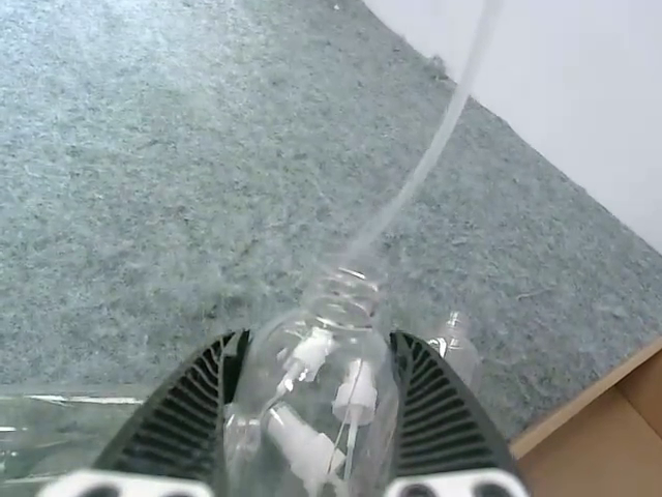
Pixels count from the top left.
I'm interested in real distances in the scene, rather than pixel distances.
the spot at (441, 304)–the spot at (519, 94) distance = 25.9 cm
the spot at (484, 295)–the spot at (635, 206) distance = 19.2 cm
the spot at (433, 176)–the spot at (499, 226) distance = 6.6 cm
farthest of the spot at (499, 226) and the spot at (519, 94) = the spot at (519, 94)
